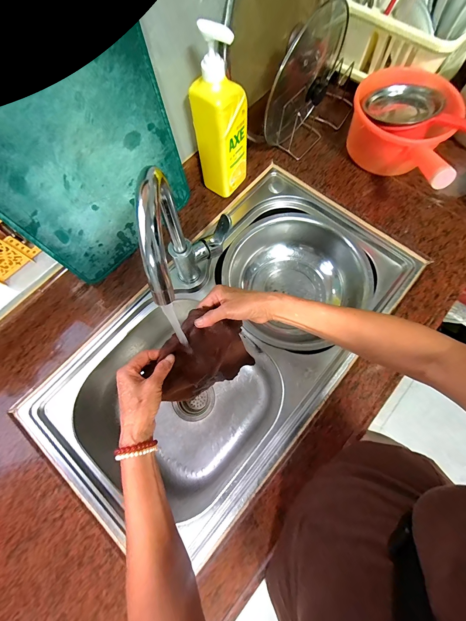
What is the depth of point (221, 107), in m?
0.46
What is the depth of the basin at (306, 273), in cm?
63.0
